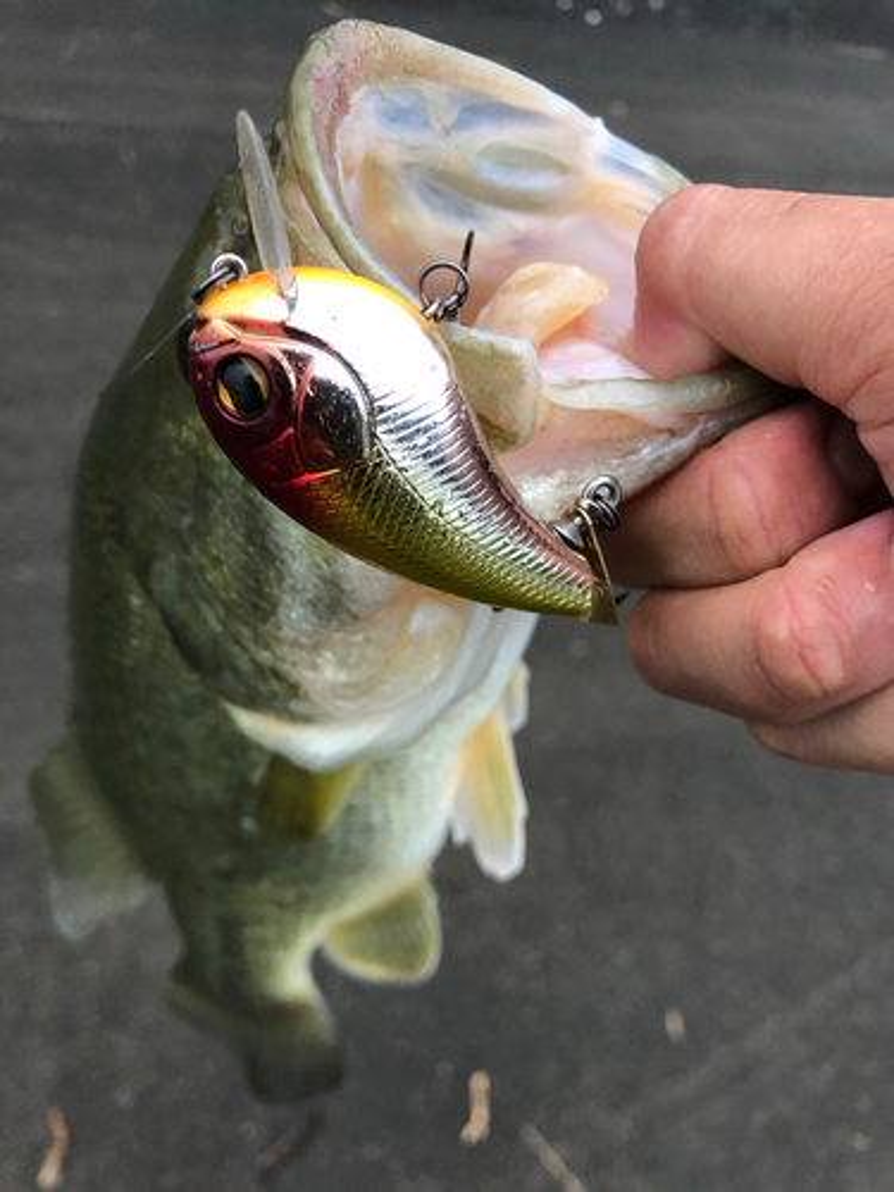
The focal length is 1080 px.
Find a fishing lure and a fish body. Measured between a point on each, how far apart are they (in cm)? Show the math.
Fishing lure: pixel (375, 427), depth ≈ 13.3 cm
Fish body: pixel (280, 623), depth ≈ 21.1 cm
Offset across the image ≈ 3.5 cm
Depth offset = 21.1 - 13.3 = 7.8 cm
Distance = sqrt(offset across the image^2 + depth offset^2) = sqrt(3.5^2 + 7.8^2) = 8.5 cm
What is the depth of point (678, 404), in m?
0.174
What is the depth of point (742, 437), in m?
0.183
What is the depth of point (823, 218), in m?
0.162
